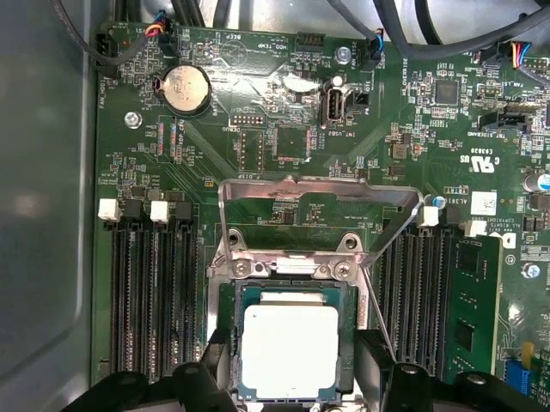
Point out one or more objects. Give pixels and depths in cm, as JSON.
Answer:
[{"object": "cpu", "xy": [291, 351], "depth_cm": 15.2}]

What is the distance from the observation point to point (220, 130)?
6.23 inches

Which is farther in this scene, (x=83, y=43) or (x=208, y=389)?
(x=83, y=43)

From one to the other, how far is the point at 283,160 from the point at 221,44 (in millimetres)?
61

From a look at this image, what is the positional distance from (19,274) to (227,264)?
3.06 inches

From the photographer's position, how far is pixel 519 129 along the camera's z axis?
167 millimetres

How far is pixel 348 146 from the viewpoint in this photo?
6.41 inches

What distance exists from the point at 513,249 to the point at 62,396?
0.721 feet

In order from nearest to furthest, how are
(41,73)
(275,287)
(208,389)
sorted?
(208,389) → (41,73) → (275,287)

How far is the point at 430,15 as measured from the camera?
17.6 cm

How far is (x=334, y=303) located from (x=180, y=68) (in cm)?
12.7

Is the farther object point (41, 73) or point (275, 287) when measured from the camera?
point (275, 287)

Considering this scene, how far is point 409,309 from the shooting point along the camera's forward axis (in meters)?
0.165

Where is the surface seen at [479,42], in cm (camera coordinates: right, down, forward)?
(9.5, -7.8, 15.5)

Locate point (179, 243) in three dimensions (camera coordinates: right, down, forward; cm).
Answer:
(-4.3, 1.5, 15.6)

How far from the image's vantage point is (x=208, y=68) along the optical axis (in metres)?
0.157

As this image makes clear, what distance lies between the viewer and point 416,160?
0.543 ft

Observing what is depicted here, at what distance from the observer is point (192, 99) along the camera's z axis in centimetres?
15.1
